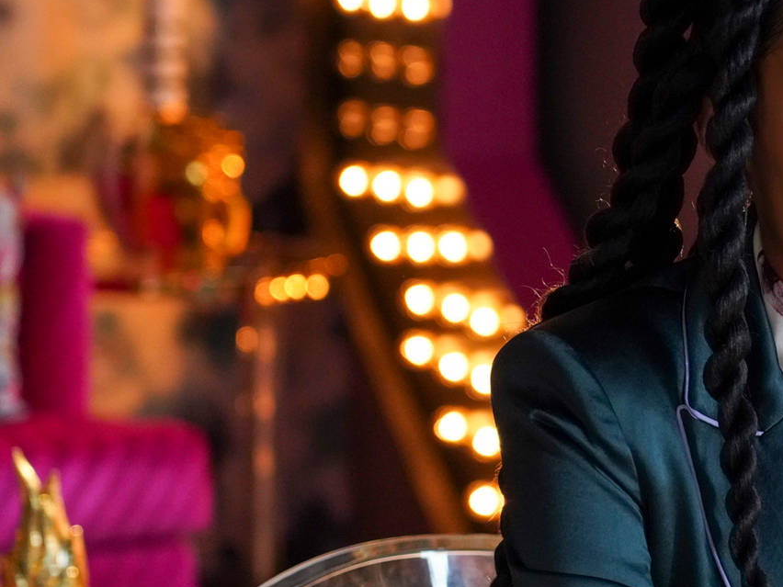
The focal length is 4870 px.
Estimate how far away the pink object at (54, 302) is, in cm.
550.1
